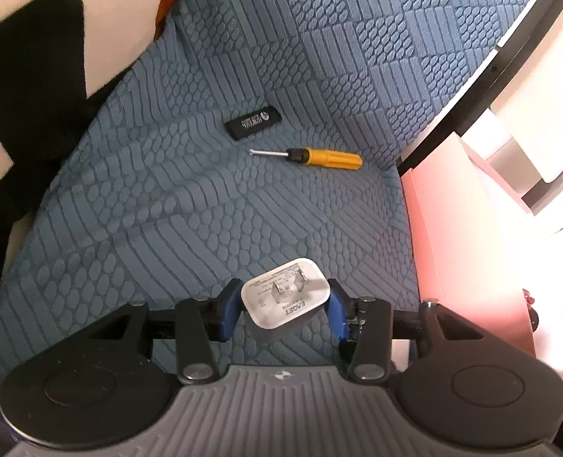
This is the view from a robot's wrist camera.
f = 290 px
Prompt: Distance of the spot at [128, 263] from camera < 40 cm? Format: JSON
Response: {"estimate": true}

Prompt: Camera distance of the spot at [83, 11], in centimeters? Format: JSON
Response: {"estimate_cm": 12.3}

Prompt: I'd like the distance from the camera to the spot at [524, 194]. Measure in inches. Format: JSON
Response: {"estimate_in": 18.5}

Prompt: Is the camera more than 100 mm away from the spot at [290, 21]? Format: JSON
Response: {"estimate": true}

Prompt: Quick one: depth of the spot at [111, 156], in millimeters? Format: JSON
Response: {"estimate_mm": 208}

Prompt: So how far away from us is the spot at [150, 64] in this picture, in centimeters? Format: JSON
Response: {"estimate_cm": 24.3}

